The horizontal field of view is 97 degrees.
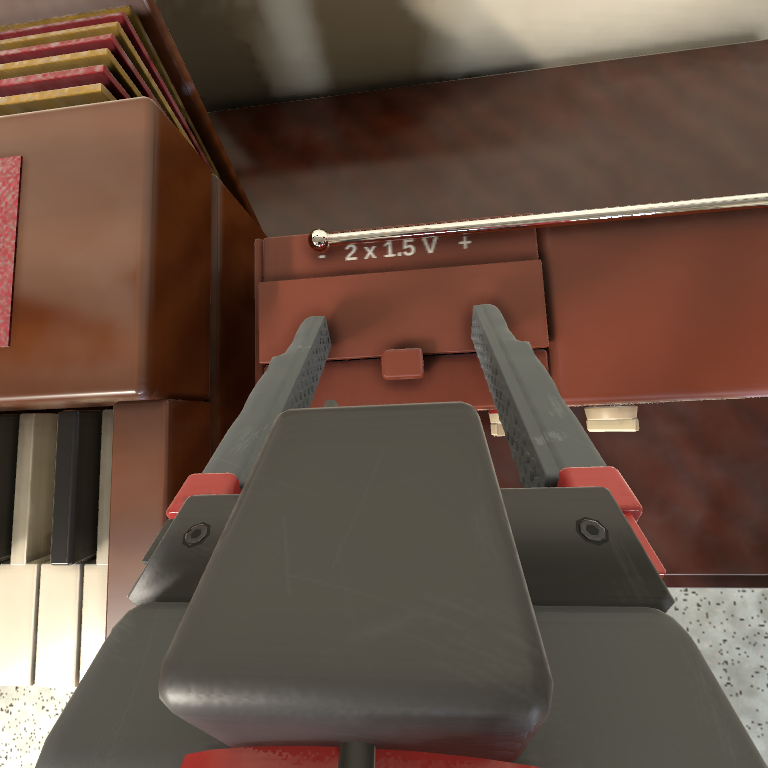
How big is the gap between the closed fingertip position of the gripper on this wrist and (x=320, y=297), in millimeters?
45

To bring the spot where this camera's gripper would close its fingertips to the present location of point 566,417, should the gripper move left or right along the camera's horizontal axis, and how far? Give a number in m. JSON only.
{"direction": "right", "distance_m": 0.041}

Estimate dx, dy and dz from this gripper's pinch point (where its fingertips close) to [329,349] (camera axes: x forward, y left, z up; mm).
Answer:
(3, 34, -11)

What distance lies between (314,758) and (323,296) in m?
0.168

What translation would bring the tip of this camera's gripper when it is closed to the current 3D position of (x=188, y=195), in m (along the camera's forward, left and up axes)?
(0.013, 0.110, 0.071)

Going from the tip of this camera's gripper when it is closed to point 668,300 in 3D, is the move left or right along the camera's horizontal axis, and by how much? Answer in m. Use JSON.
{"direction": "right", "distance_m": 0.131}

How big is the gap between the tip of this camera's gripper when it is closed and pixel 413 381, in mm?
29

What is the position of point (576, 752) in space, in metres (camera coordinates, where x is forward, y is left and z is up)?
(0.035, -0.020, -0.038)

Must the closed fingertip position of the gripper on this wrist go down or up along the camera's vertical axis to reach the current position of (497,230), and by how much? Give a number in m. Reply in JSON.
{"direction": "up", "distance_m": 0.048}

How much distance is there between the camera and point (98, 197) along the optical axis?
0.153 metres

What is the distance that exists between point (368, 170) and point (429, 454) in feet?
1.286

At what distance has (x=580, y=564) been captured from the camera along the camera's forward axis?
0.166 feet

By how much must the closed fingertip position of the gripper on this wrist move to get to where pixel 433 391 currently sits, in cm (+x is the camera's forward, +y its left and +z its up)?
(0.6, -1.8, -3.2)

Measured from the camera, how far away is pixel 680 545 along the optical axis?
0.296 m

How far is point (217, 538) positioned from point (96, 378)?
0.129 meters

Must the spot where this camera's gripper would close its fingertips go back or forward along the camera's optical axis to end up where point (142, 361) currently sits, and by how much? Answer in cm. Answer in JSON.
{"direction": "back", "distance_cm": 2.2}

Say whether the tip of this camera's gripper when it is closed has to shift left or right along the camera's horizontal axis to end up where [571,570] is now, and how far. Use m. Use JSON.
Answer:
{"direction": "right", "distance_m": 0.020}

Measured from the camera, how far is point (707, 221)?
0.167m

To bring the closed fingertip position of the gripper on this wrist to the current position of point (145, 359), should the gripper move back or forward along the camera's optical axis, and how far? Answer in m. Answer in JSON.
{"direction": "back", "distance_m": 0.020}

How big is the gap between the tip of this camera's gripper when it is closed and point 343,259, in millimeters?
51
